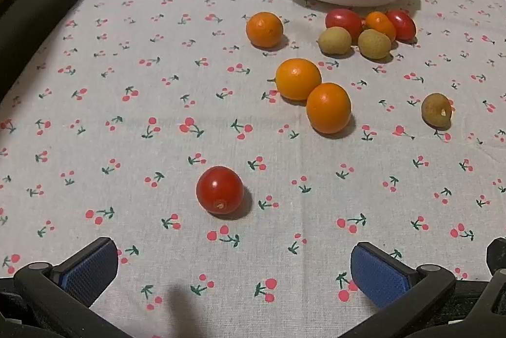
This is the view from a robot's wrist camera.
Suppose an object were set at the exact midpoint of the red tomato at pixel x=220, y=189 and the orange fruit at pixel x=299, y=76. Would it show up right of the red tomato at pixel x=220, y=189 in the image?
Yes.

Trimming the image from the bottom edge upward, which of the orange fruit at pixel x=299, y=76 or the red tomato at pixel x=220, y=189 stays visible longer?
The orange fruit.

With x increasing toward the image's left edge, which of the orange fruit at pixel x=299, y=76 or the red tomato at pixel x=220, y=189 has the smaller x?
The orange fruit.

